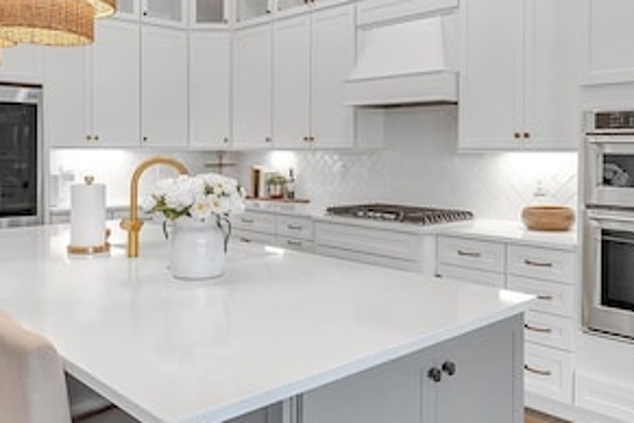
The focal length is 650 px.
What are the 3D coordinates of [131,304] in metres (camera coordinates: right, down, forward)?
(-0.51, 0.25, 1.86)

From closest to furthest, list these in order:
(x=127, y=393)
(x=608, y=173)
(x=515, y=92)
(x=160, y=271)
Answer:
(x=127, y=393) < (x=160, y=271) < (x=608, y=173) < (x=515, y=92)

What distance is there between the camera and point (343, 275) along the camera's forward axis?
2226 mm

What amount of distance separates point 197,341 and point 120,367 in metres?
0.20

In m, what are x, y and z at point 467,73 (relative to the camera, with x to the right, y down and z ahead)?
(0.87, -0.80, 3.60)

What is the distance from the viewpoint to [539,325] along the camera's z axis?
125 inches

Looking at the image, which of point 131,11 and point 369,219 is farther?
point 131,11

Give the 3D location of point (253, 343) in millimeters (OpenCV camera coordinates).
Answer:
(-134, 285, 1456)

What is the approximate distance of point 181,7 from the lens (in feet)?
17.5

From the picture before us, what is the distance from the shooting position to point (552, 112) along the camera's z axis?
3233 millimetres

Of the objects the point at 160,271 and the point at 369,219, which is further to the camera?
the point at 369,219

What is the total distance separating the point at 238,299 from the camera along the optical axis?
6.21 feet

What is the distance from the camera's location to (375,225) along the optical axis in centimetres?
391

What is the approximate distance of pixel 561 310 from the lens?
3075mm

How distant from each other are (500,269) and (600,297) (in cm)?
55

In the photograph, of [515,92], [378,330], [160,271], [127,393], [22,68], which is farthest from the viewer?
[22,68]

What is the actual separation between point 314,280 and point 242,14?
3648 millimetres

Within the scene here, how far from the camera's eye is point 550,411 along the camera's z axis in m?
3.20

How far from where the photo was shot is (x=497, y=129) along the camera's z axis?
3.49m

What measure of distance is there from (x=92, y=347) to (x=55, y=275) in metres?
0.90

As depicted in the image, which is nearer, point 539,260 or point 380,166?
point 539,260

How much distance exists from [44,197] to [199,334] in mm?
3470

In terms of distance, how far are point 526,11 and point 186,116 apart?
3.06 meters
